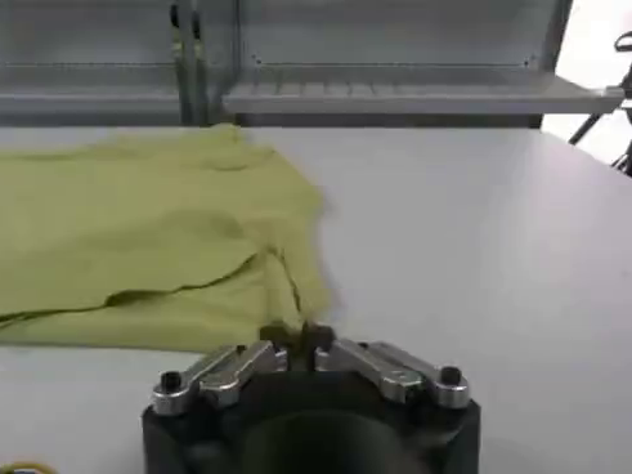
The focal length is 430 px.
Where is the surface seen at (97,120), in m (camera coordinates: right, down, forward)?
(-0.685, -0.364, 1.290)

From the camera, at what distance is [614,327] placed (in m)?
0.253

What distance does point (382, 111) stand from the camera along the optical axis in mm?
993

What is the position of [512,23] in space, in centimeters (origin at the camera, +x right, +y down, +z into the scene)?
(55.4, -60.2, 124.9)

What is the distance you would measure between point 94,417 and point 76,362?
0.040m

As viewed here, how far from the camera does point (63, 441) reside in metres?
0.171

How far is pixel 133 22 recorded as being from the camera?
1215 millimetres

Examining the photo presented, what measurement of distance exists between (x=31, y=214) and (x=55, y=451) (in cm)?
24.1

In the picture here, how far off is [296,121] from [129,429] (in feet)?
3.926

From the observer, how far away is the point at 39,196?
0.368 metres

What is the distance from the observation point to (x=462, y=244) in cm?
32.7

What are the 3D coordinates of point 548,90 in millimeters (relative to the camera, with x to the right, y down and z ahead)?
(550, -346, 1050)

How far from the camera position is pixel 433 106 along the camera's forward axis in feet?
3.242

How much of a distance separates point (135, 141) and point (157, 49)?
93.2 cm

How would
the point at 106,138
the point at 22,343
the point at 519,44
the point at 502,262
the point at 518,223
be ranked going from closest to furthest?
the point at 22,343 < the point at 502,262 < the point at 518,223 < the point at 106,138 < the point at 519,44

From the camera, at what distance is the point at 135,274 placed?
0.875ft

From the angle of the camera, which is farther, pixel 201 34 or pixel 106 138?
pixel 201 34

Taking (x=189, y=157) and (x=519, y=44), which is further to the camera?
(x=519, y=44)

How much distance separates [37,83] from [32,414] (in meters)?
1.175

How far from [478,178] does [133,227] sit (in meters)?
0.328

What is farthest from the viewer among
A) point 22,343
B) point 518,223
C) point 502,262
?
point 518,223

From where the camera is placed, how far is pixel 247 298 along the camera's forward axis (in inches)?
10.05

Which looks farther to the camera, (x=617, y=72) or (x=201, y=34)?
(x=617, y=72)
